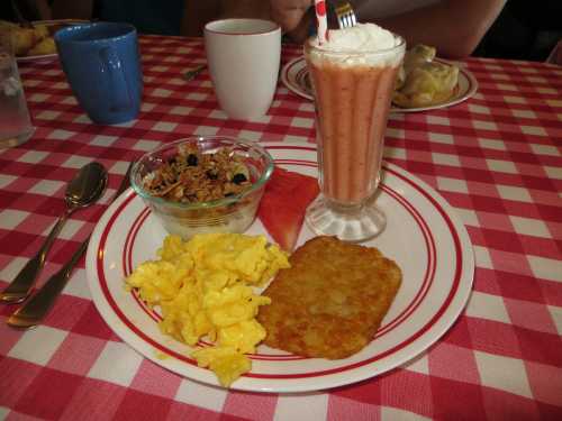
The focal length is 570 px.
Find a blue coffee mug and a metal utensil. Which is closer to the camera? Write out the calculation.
Blue coffee mug: pixel (102, 70), depth ≈ 60.0 cm
Metal utensil: pixel (54, 283), depth ≈ 41.4 cm
Depths: 41.4 < 60.0
Closer to the camera: metal utensil
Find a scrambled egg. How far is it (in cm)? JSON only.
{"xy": [211, 294], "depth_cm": 38.0}
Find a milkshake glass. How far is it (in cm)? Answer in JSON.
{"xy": [352, 127], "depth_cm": 45.1}
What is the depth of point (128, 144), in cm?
61.5
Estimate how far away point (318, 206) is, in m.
0.517
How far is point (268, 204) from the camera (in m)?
0.499
